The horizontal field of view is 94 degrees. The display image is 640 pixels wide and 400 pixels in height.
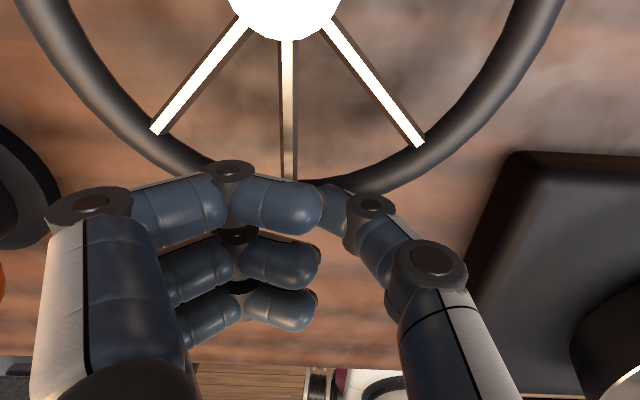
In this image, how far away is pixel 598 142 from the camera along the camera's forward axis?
187mm

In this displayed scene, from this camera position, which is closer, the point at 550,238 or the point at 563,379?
the point at 550,238

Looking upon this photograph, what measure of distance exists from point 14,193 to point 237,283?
18.5cm

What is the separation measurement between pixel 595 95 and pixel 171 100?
0.226m

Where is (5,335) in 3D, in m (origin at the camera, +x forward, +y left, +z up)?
(0.302, 0.318, -0.137)

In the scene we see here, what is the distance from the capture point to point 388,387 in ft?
2.217

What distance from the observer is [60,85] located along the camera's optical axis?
17.2cm

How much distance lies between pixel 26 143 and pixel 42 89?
4.3 centimetres

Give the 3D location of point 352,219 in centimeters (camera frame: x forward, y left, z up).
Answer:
(11.3, -1.2, -0.7)

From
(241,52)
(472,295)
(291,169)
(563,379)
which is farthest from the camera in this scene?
(563,379)

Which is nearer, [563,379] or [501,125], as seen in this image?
[501,125]

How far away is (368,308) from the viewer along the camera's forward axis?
274 mm

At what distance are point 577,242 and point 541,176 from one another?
0.055 meters

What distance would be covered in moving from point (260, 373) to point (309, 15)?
1969 mm

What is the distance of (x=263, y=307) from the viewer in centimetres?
10.8

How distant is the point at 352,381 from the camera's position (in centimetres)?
70.5

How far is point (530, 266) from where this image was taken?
0.189 metres

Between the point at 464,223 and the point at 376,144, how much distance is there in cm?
9.4

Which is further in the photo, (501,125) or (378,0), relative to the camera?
(501,125)

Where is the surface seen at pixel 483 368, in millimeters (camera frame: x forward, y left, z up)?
(62, -34, -35)

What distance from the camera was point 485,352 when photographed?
6.6cm

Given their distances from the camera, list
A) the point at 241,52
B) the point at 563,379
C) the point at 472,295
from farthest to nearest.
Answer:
1. the point at 563,379
2. the point at 472,295
3. the point at 241,52

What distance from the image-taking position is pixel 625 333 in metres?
0.181
